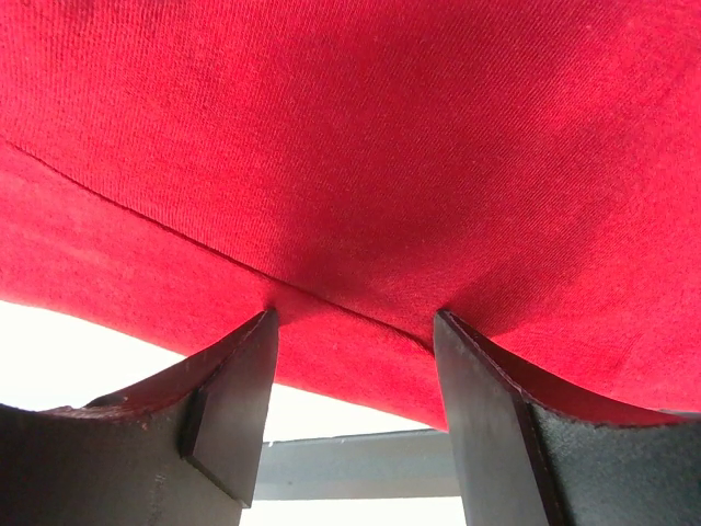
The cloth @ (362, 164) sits 10.5 centimetres from the camera.
